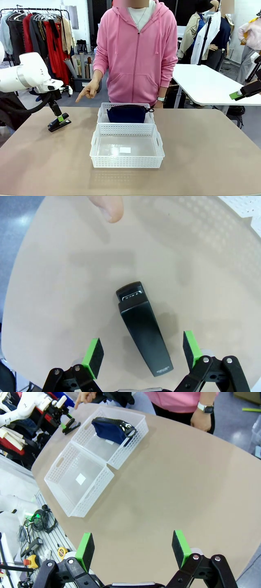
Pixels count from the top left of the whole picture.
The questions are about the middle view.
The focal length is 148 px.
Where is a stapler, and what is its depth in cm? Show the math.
Position in the image: (143, 331)
Endpoints: (131, 335), (157, 324)
Span in pixels = √((157 − 131)² + (335 − 324)²) = 28 px
Real span ≈ 2.6 cm
Distance = focal length × real span ÷ span in pixels = 148 × 2.6 ÷ 28 = 13.7 cm
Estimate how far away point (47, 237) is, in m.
0.161
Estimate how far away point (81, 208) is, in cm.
15.7
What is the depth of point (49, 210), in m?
0.153
